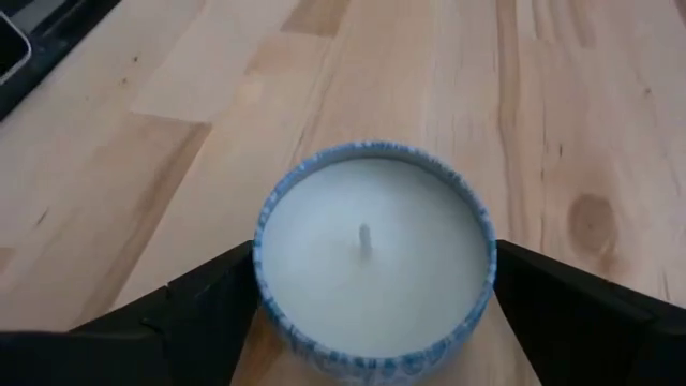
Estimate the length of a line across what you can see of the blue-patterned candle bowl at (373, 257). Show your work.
Real size ≈ 6.3 cm
Opposite edges: (271, 193), (474, 328)
Size in pixels = √((474 − 271)² + (328 − 193)²) = 244 px
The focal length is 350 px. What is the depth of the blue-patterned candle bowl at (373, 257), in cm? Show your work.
Depth = focal length × real size ÷ size in pixels = 350 × 6.3 ÷ 244 = 9.0 cm
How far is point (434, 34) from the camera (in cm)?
18.9
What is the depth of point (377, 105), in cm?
16.1
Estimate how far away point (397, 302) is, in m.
0.087
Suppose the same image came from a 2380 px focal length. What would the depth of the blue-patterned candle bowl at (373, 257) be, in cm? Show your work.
Depth = focal length × real size ÷ size in pixels = 2380 × 6.3 ÷ 244 = 61.5 cm
